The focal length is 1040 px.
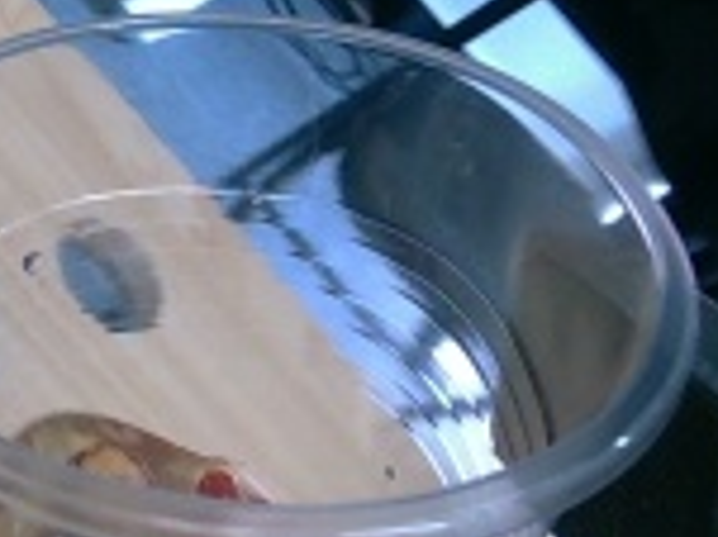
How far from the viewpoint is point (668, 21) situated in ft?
3.000

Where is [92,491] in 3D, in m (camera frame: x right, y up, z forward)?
(-0.016, -0.013, 0.060)

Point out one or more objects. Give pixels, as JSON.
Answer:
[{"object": "clear cup", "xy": [249, 449]}]

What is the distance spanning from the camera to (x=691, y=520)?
3.24 inches

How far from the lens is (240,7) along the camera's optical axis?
1866 millimetres

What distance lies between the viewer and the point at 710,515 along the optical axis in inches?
3.14

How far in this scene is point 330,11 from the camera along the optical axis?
2.106 metres

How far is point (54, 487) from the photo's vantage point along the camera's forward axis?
0.059 metres

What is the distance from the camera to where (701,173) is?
0.979 m

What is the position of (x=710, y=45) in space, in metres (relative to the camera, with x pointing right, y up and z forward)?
(0.274, 0.180, 0.914)

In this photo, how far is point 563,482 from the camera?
6.9cm
